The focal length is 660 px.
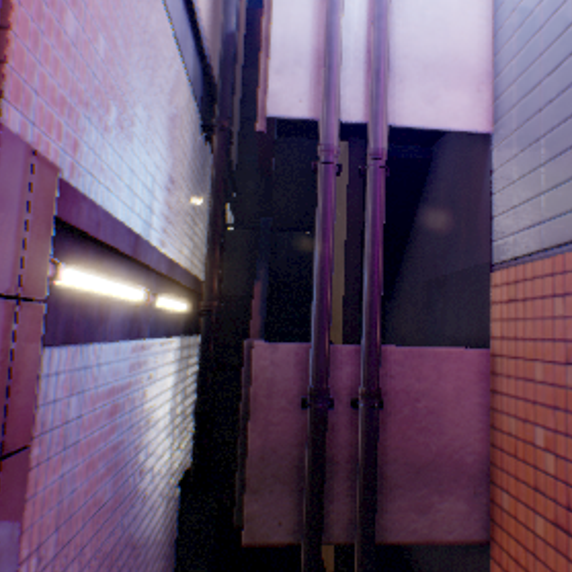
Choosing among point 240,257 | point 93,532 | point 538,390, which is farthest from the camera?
point 240,257

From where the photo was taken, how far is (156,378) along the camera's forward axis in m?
6.69

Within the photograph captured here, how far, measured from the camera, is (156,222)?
6103 millimetres

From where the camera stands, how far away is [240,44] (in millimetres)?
15942

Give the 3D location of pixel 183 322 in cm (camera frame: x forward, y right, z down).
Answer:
(830, -120, 41)

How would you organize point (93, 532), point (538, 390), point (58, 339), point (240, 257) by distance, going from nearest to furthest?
1. point (58, 339)
2. point (93, 532)
3. point (538, 390)
4. point (240, 257)

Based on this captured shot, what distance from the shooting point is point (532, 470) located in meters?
6.05

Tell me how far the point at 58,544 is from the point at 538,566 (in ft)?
13.8

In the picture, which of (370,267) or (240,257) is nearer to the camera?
(370,267)

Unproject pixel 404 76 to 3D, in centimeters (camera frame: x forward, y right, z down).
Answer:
(747, 143, -249)

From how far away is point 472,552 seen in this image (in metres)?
7.75

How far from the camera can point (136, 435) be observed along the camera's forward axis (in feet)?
19.1

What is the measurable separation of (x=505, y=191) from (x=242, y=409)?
12.7ft

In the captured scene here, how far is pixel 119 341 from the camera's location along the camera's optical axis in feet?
16.2

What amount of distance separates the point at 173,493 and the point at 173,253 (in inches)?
125

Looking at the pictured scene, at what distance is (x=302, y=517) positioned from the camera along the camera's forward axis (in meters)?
7.15

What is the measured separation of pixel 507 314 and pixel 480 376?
34.2 inches

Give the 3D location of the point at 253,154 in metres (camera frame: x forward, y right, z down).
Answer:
(17.51, -0.80, -3.57)

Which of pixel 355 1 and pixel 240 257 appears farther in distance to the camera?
pixel 240 257

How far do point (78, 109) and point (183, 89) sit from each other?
3.79m

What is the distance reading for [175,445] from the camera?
332 inches

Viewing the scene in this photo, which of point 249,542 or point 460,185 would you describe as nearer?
point 249,542

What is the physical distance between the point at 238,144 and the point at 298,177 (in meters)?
1.91
